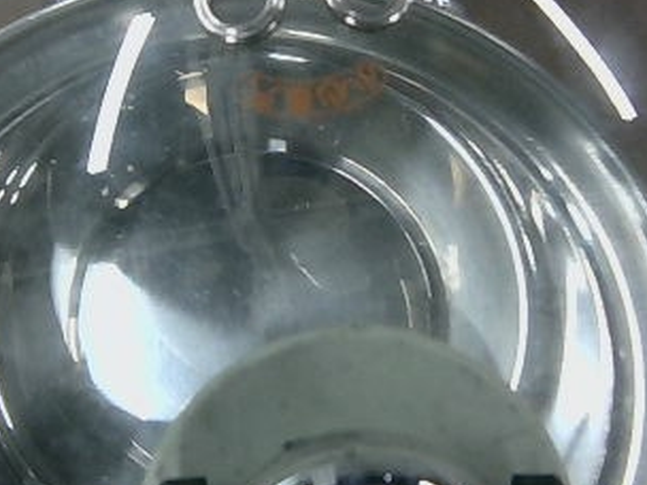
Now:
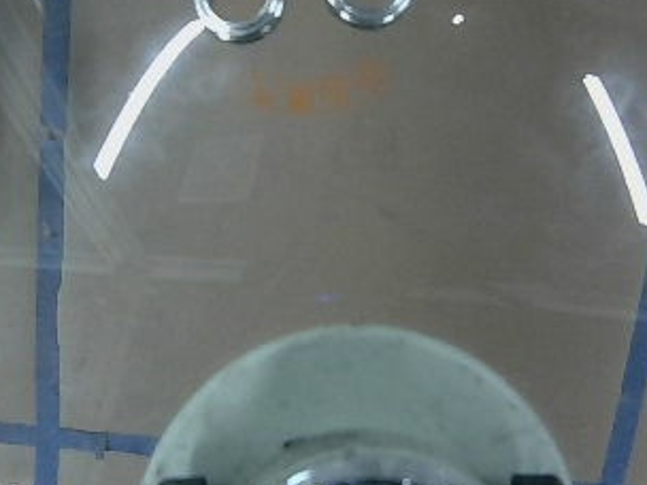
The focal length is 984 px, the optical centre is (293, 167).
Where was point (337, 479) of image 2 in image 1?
moved
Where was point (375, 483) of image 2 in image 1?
moved
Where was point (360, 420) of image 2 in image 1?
moved
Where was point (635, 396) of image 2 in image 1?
out of view
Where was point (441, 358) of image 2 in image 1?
moved
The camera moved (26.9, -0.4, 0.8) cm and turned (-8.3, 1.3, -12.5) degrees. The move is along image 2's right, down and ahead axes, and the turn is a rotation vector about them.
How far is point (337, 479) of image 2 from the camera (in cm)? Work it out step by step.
Match in image 1: it moved, so can't triangulate
Depth by eye ≈ 13.3 cm
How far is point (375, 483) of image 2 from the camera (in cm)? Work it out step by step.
Match in image 1: it moved, so can't triangulate
Depth by eye ≈ 13.2 cm
